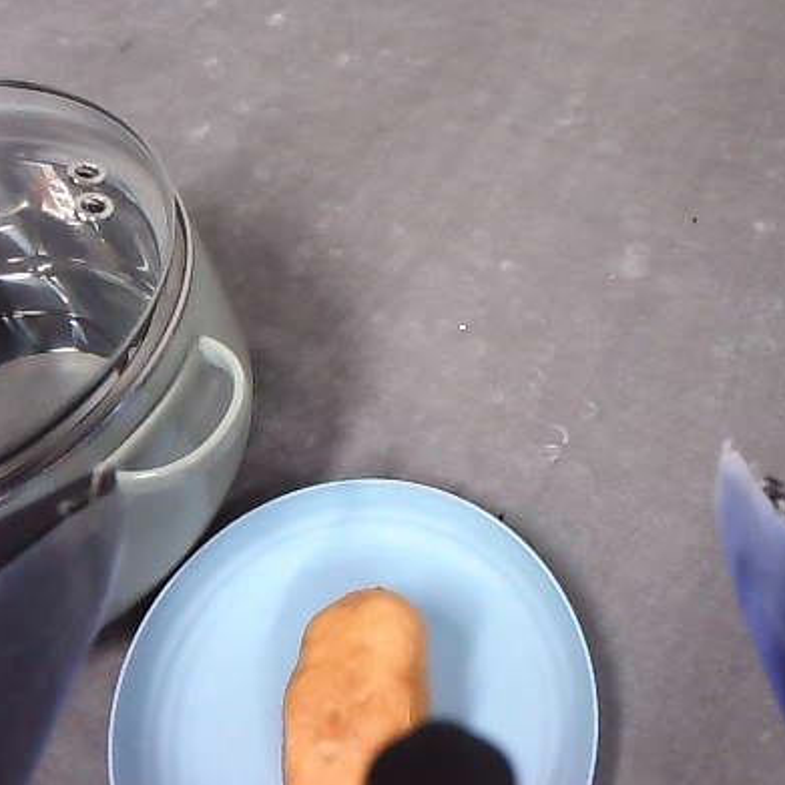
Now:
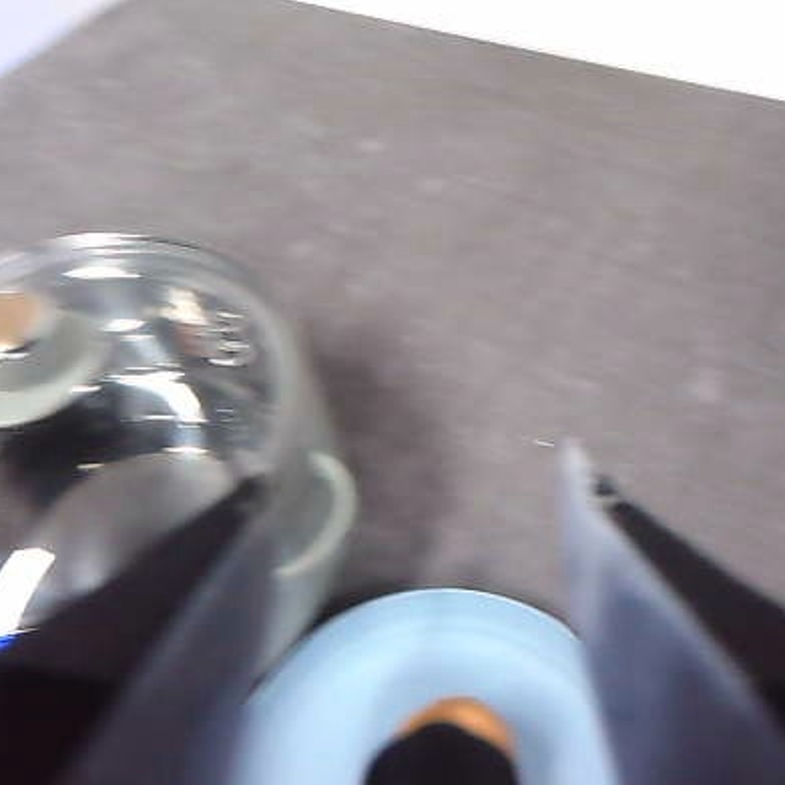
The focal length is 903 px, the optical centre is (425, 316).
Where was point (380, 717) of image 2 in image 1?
[291, 612]
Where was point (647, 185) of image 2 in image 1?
[571, 56]
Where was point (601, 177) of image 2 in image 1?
[523, 48]
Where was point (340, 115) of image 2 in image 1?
out of view
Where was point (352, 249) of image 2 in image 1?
[256, 130]
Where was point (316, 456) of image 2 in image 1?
[211, 343]
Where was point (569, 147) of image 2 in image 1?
[489, 17]
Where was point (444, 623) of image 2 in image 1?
[357, 513]
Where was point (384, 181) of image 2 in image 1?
[291, 57]
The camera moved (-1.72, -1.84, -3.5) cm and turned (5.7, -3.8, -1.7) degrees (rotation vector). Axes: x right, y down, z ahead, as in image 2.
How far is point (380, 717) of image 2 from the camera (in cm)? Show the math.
Match in image 1: (291, 612)
Lens distortion: small
Corrected for the turn = (291, 612) rotated by (-5.7, 3.8, 1.7) degrees = (337, 709)
Shift in x = 337 - 380 = -43 px
Pixels from centre = 337 - 425 = -88 px
Depth = (focal length · move right - pixels from centre · move ahead) / shift = (903 · (-1.72) - (-88) · (-3.5)) / (-43) = (-1553.16 - 308) / (-43) = -1861.16 / (-43) = 43.3 cm
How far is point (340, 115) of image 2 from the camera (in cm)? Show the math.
Match in image 1: out of view, so can't triangulate
Depth by eye ≈ 82.7 cm
